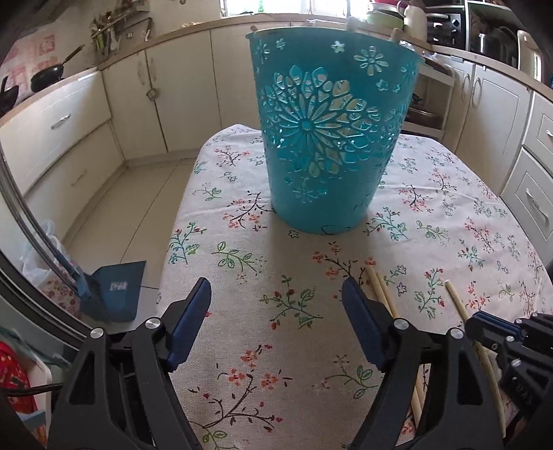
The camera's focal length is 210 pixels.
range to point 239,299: 6 inches
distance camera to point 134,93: 32 inches
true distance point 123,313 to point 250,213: 24 inches
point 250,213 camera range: 8 inches
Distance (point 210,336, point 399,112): 7 inches
